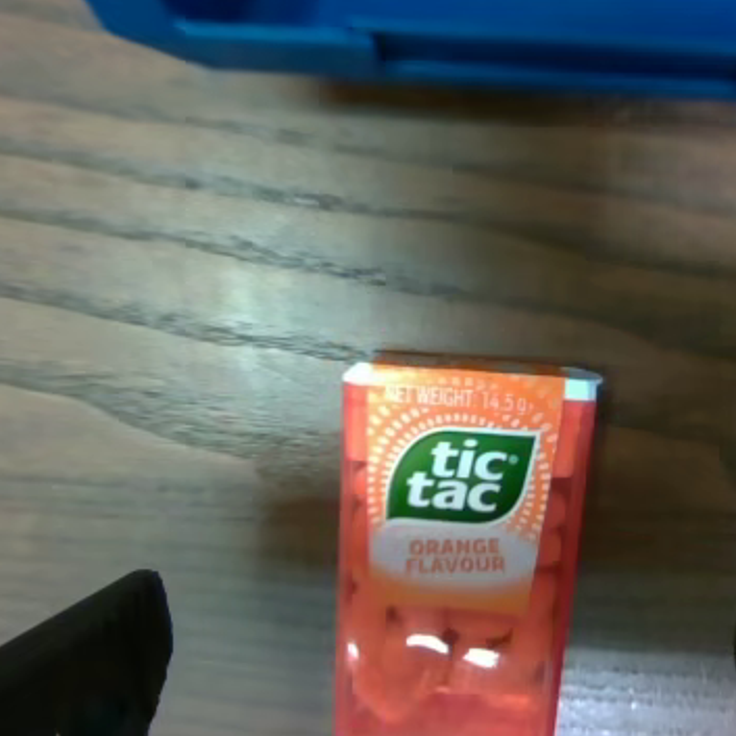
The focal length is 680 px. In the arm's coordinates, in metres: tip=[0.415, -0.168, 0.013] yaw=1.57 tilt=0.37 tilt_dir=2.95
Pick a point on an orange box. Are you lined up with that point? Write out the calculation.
Orange box: at (470, 495)
Going straight down, the gripper lands at: (438, 604)
Error right in the picture ≈ 0.005 m
Error up in the picture ≈ 0.018 m
Picture right, in the arm's axes = (cos(yaw), sin(yaw)) = (cos(1.57), sin(1.57)) = (0.001, 1.000)
Picture up, in the arm's axes = (-sin(yaw), cos(yaw)) = (-1.000, 0.001)
Move = error right * picture right + error up * picture up = 0.005 * (0.001, 1.000) + 0.018 * (-1.000, 0.001) = (-0.018, 0.005) m
New position = tip + move = (0.415, -0.168) + (-0.018, 0.005) = (0.397, -0.163) m
Distance to move = sqrt((-0.018)^2 + 0.005^2) = 0.019 m
Lined up (within 0.02 m)? 0.019 < 0.02, so yes
